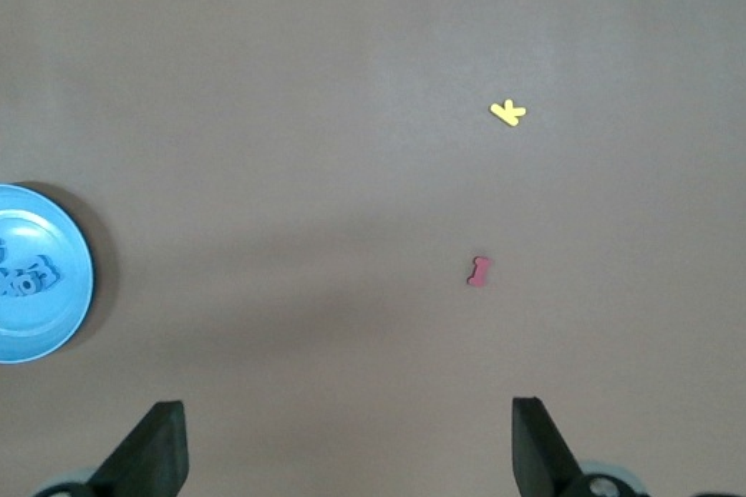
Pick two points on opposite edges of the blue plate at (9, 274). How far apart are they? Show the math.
Actual size ≈ 19.8 cm
Edges: (9, 185), (9, 363)
Apparent size = 363 - 185 = 178 px
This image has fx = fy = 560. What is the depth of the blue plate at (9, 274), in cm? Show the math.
Distance from the camera = focal length * actual size / apparent size = 560 * 19.8 / 178 = 62.3 cm
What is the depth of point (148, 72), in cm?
59.8
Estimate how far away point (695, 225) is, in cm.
60.3
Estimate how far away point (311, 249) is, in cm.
61.3
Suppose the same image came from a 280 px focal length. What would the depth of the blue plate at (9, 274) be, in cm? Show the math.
Distance from the camera = focal length * actual size / apparent size = 280 * 19.8 / 178 = 31.1 cm
